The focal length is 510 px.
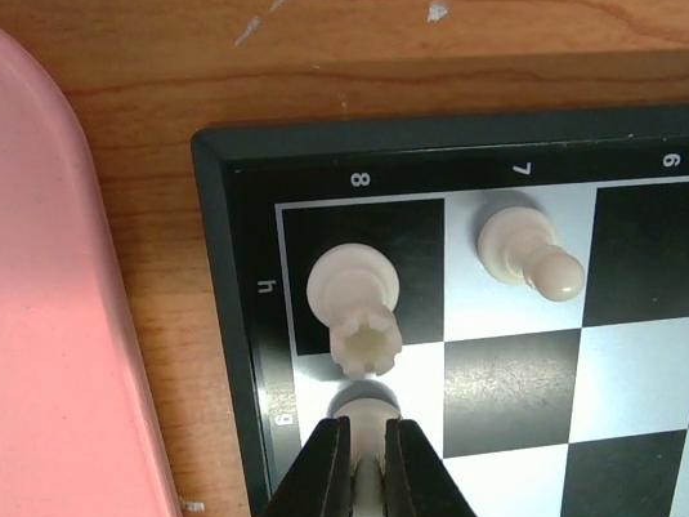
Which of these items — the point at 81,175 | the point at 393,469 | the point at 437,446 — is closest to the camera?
the point at 393,469

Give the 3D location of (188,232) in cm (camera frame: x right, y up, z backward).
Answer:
(-3.4, 0.6, -11.3)

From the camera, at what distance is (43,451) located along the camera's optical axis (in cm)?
12.5

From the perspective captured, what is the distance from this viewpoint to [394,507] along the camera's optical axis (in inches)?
2.80

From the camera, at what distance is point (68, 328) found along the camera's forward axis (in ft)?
0.380

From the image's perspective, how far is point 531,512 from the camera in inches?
4.98

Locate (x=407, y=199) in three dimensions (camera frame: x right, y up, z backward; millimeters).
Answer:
(12, 11, -98)

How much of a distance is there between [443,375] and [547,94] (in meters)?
0.066

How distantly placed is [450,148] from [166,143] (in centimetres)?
5.8

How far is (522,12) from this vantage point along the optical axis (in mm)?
103

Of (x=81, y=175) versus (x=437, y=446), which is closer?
(x=81, y=175)

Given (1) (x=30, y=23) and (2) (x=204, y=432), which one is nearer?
(1) (x=30, y=23)

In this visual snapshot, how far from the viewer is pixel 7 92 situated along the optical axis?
9.9 centimetres

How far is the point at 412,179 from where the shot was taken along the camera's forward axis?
96 millimetres

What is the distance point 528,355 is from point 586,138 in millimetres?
48

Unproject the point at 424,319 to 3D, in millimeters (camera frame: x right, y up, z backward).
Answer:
(17, -13, -106)

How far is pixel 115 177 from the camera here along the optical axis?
0.108 meters

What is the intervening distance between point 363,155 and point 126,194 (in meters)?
0.053

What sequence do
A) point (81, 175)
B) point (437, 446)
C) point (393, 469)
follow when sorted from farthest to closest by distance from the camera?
point (437, 446) > point (81, 175) > point (393, 469)

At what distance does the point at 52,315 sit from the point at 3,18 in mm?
60

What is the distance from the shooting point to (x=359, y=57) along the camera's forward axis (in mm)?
104

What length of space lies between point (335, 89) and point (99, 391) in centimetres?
8.9

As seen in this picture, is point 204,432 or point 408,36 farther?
point 204,432
